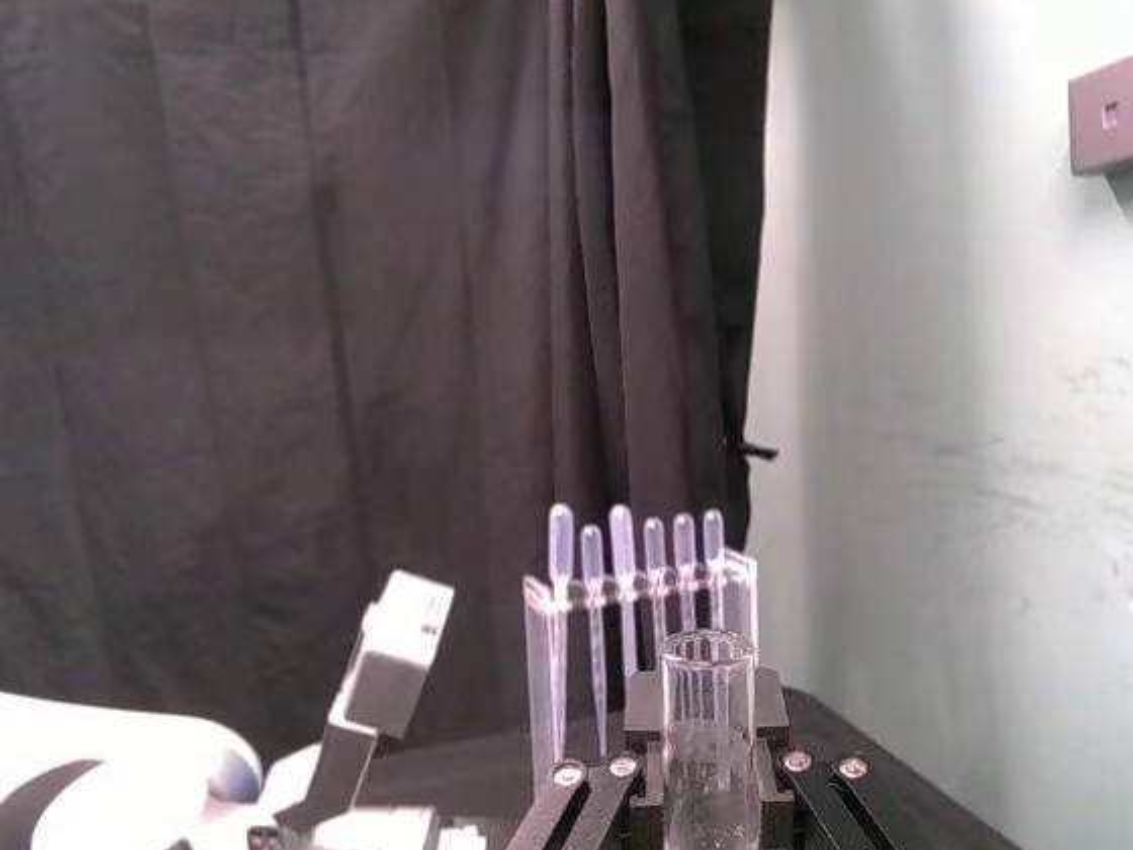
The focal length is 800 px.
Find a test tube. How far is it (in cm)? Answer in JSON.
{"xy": [694, 798], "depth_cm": 14.4}
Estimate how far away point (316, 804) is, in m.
0.30
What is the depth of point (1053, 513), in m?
0.85
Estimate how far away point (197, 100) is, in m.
1.08
